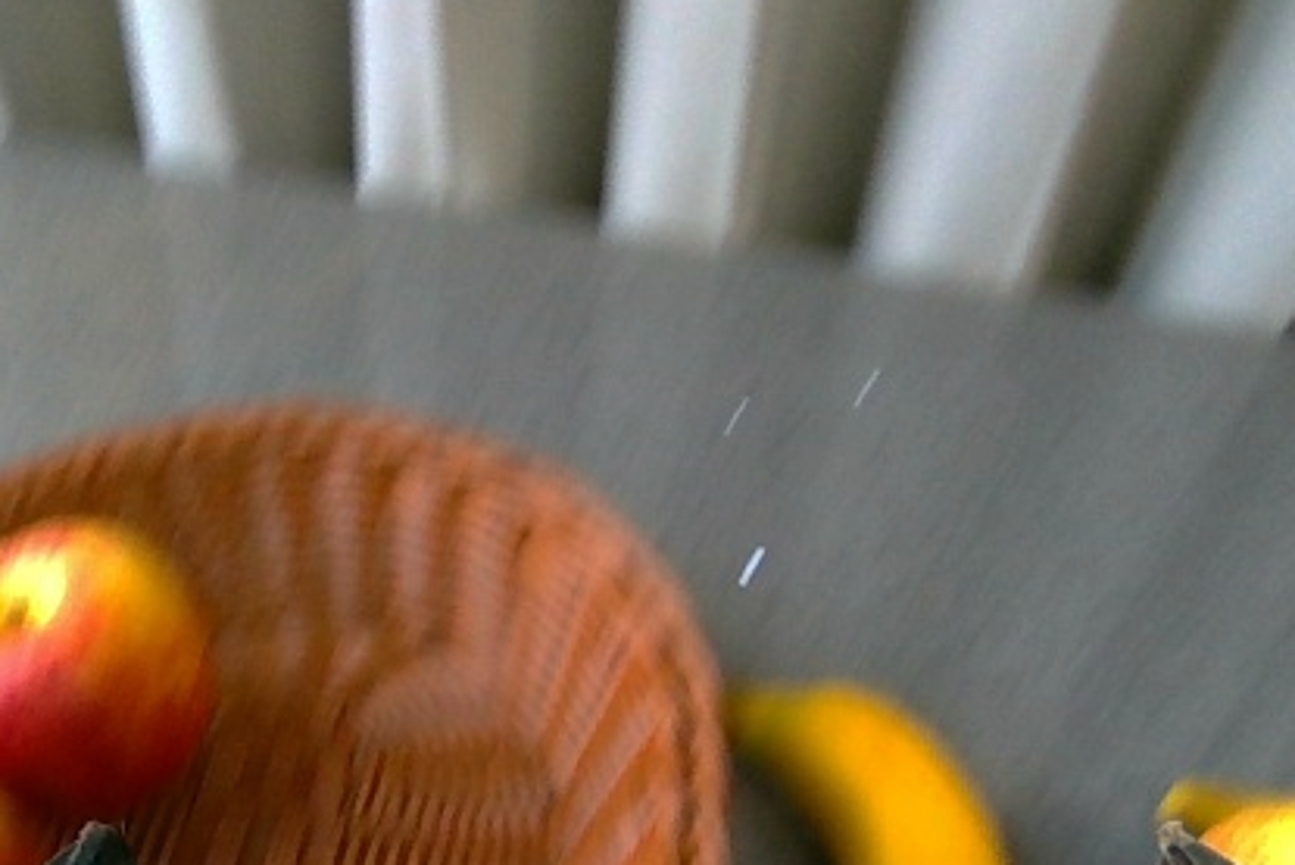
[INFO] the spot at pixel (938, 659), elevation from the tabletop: 0 millimetres
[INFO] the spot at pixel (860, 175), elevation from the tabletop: 21 millimetres
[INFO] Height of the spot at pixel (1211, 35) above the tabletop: 110 millimetres
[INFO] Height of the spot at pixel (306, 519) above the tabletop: 46 millimetres
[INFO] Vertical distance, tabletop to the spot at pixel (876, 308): 0 millimetres
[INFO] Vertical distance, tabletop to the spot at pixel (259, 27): 72 millimetres
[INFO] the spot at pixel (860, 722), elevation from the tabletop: 34 millimetres
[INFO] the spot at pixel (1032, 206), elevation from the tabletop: 37 millimetres
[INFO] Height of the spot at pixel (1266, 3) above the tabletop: 128 millimetres
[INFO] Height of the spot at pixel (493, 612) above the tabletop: 35 millimetres
